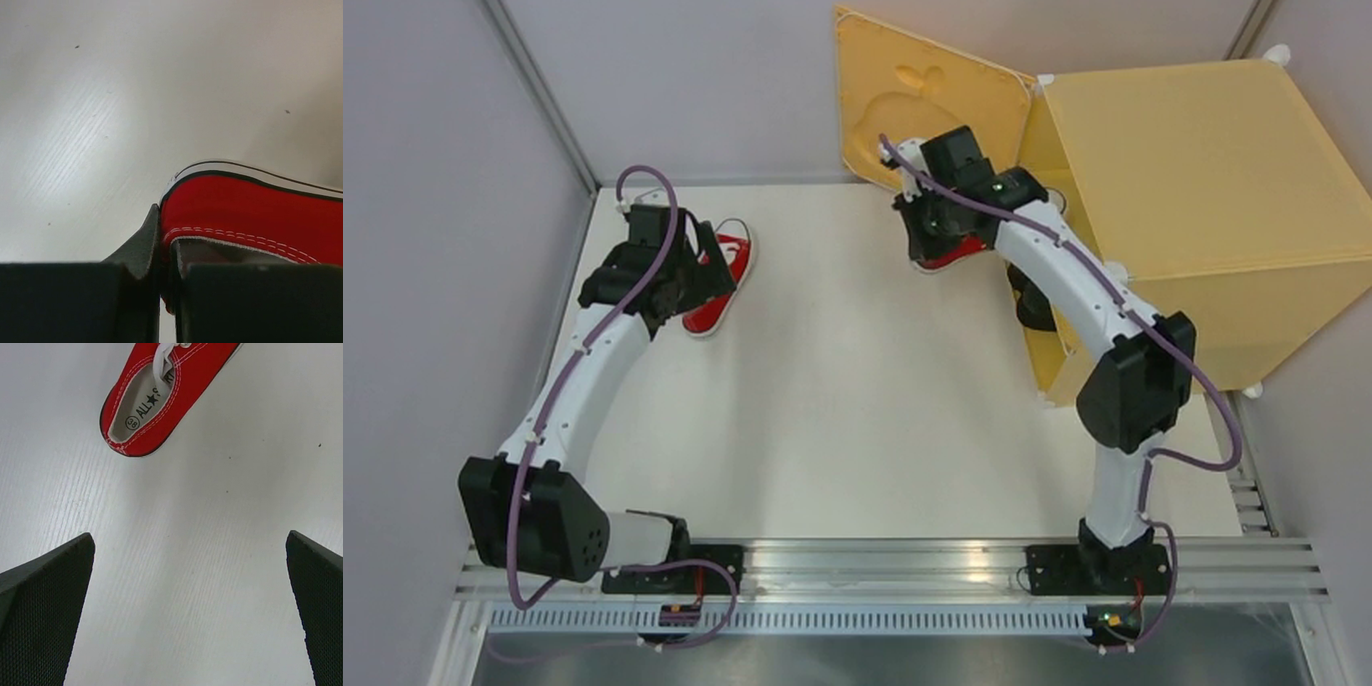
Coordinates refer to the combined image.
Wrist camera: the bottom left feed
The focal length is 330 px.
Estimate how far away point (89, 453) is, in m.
0.314
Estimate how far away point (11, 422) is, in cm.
30.0
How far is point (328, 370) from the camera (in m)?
0.342
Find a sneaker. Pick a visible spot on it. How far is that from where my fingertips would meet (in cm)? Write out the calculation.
Where the fingertips would meet: at (186, 538), depth ≈ 14.9 cm
Sneaker: at (179, 365), depth ≈ 26.2 cm
Forward = object depth − fingertip depth = 26.2 − 14.9 = 11.3 cm
Right of the fingertips ≈ -0.8 cm
Down from the fingertips ≈ -12.4 cm
Straight-line distance = √(forward² + right² + down²) = √(11.3² + (-0.8)² + (-12.4)²) = 16.8 cm
